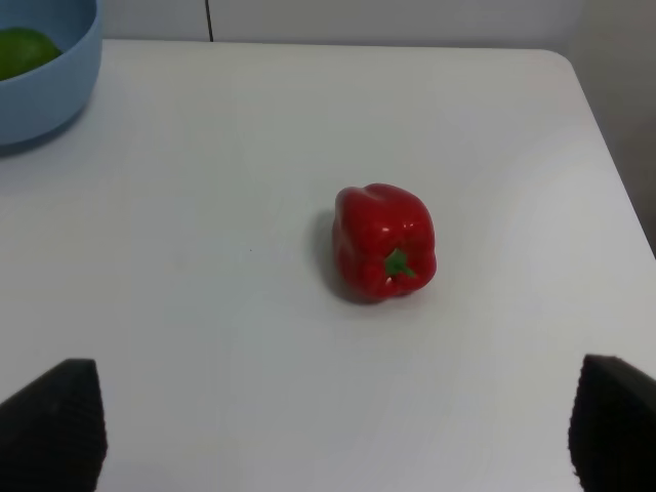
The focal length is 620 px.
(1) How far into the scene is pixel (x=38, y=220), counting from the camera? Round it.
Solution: Pixel (x=38, y=220) sits about 50 cm away.
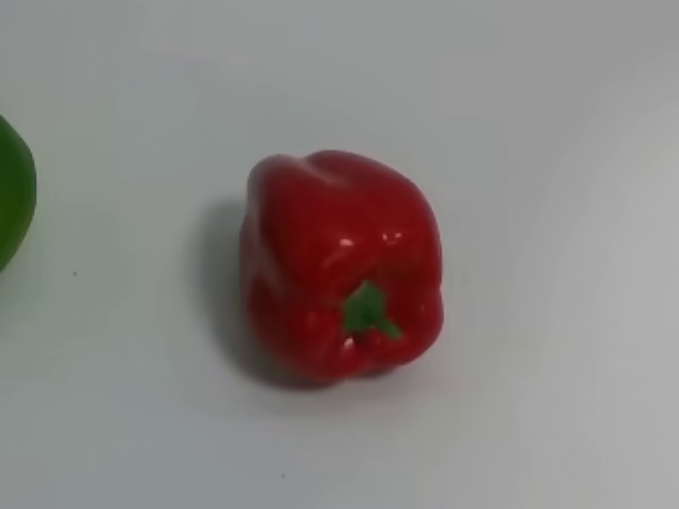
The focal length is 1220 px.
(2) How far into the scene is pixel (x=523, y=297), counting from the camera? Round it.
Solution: Pixel (x=523, y=297) sits about 49 cm away.
